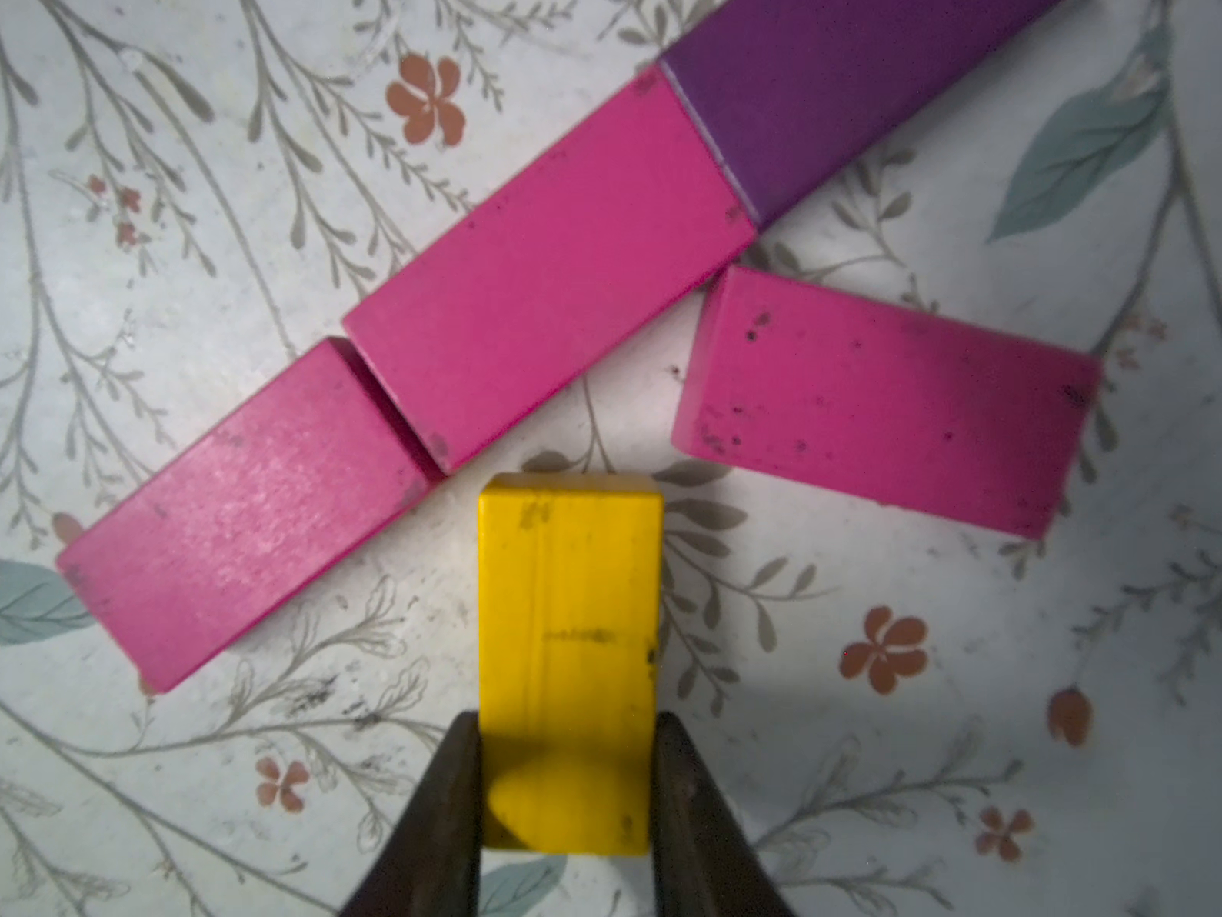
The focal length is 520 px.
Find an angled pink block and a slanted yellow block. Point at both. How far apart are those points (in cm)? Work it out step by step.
Angled pink block: at (619, 221), depth ≈ 7.9 cm
Slanted yellow block: at (567, 529), depth ≈ 8.3 cm
Offset across the image ≈ 4.5 cm
Depth offset = 8.3 - 7.9 = 0.4 cm
Total distance = √(offset across the image² + depth offset²) = √(4.5² + 0.4²) = 4.5 cm
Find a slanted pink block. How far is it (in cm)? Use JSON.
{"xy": [839, 391], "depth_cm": 8.2}
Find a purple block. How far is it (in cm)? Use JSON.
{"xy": [798, 78], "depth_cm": 7.7}
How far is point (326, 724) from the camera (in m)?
0.11
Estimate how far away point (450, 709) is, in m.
0.10
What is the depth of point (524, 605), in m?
0.08
